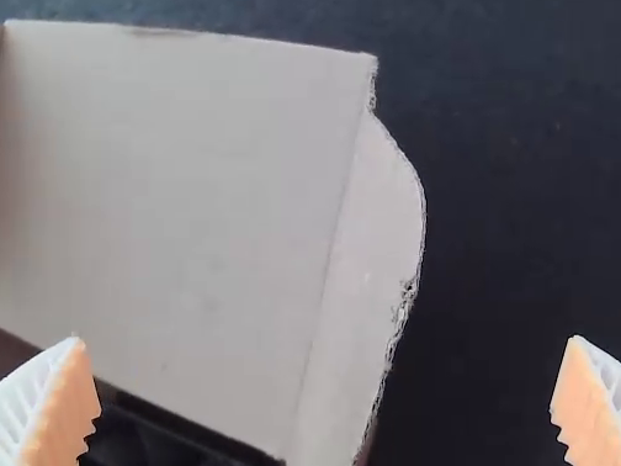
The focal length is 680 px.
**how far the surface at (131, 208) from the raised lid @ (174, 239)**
20 millimetres

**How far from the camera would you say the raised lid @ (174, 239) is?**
213 millimetres

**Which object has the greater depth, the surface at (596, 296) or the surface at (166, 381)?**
The surface at (596, 296)

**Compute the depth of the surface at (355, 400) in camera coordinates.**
121 millimetres

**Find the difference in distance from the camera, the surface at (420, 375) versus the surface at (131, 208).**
65 millimetres

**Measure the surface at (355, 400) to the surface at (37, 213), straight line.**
165 millimetres

